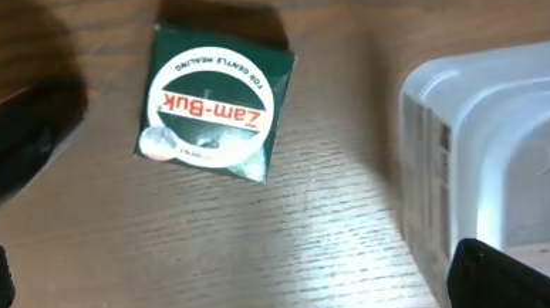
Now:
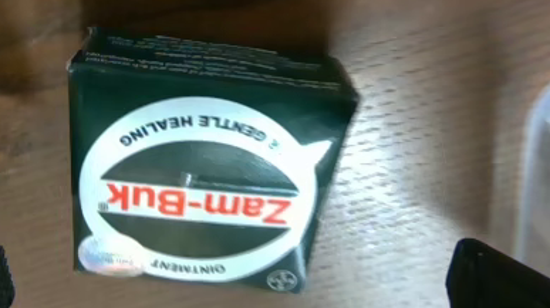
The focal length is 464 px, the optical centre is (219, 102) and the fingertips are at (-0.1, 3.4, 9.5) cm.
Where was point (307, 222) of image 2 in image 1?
[269, 129]
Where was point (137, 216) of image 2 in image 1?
[177, 115]
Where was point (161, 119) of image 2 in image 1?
[197, 57]
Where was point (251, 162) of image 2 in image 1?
[241, 87]
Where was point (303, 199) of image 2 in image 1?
[267, 113]
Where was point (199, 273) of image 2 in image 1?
[206, 160]
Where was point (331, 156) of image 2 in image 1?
[283, 88]
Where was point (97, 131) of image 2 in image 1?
[164, 61]
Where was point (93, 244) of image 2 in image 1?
[149, 133]
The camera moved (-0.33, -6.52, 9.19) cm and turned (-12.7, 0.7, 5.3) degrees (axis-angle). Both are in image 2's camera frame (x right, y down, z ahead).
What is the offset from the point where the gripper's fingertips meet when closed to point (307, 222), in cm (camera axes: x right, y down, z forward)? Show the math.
Same point in image 1: (269, 129)
Lens distortion: small
With the camera's turn undone = (269, 129) rotated by (12.7, -0.7, -5.3) degrees = (261, 21)
Parallax in y = 21 − 222 = -201 px
Pixels from centre = 21 − 102 = -81 px
Depth = (focal length × move down − pixels from centre × move ahead) / parallax = (464 × (-6.52) − (-81) × 9.19) / (-201) = (-3025.28 − (-744.39)) / (-201) = -2280.89 / (-201) = 11.3 cm
Right of the camera = (x − centre x) × depth / focal length = (307 − 219) × 11.3 / 464 = 2.1 cm
Down from the camera = (y − centre y) × depth / focal length = (222 − 102) × 11.3 / 464 = 2.9 cm
Offset = (right, down, depth) − fingertips = (2.1, 2.9, 11.3) − (-0.1, 3.4, 9.5) = (2.2, -0.5, 1.8) cm
Is that point where the fingertips would close? no
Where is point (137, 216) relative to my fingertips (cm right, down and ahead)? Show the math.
Same point in image 1: (177, 115)
Lens distortion: small
With the camera's turn undone = (177, 115) rotated by (12.7, -0.7, -5.3) degrees = (167, 15)
Parallax in y = 15 − 216 = -201 px
Pixels from centre = 15 − 102 = -87 px
Depth = (focal length × move down − pixels from centre × move ahead) / parallax = (464 × (-6.52) − (-87) × 9.19) / (-201) = (-3025.28 − (-799.53)) / (-201) = -2225.75 / (-201) = 11.1 cm
Right of the camera = (x − centre x) × depth / focal length = (137 − 219) × 11.1 / 464 = -2.0 cm
Down from the camera = (y − centre y) × depth / focal length = (216 − 102) × 11.1 / 464 = 2.7 cm
Offset = (right, down, depth) − fingertips = (-2.0, 2.7, 11.1) − (-0.1, 3.4, 9.5) = (-1.9, -0.7, 1.6) cm
Is that point where the fingertips would close? no
